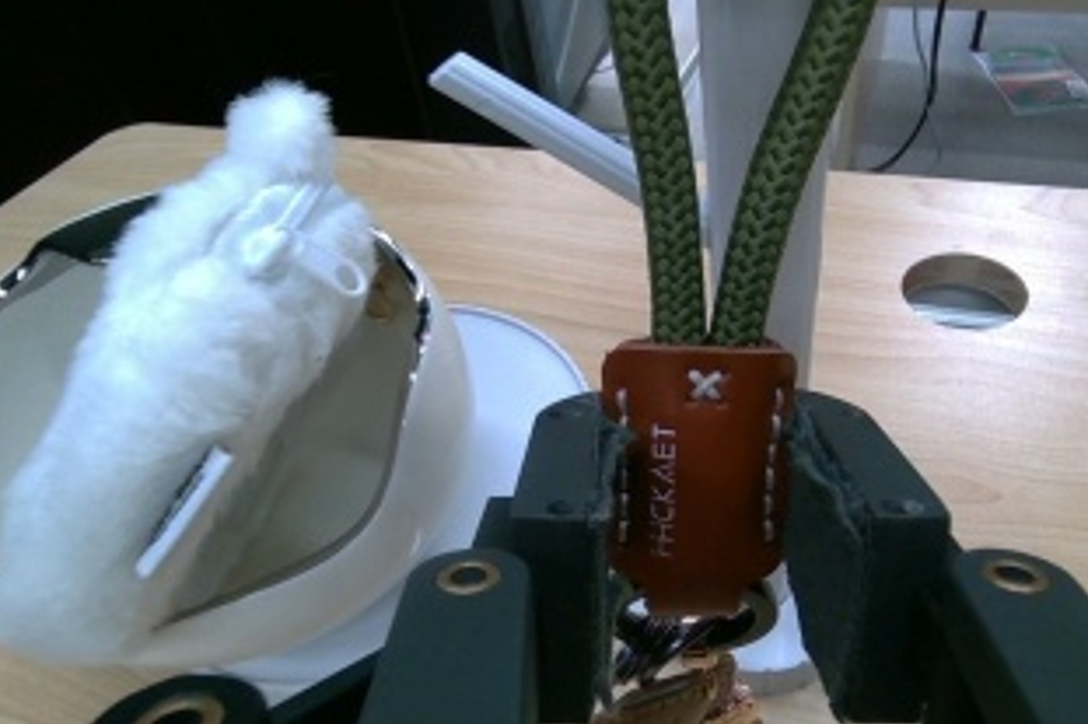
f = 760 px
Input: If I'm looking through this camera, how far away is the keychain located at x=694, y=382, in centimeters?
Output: Its depth is about 9 centimeters.
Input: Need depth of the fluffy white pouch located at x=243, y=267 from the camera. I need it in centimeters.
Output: Around 14 centimeters.
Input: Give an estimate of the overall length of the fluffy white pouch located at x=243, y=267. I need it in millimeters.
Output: It's about 124 millimeters long.
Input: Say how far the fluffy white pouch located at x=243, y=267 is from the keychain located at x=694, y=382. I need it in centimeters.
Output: About 10 centimeters, straight-line.
